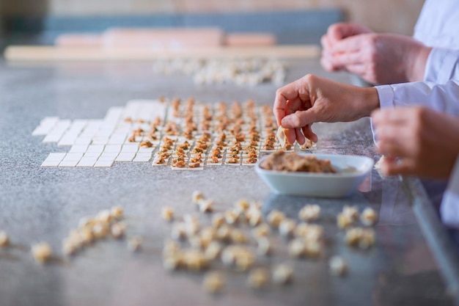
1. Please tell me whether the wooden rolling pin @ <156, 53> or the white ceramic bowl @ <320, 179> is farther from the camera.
the wooden rolling pin
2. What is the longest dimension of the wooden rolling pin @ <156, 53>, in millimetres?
about 871 millimetres
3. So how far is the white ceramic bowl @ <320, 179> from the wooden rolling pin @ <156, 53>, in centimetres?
about 134.3 centimetres
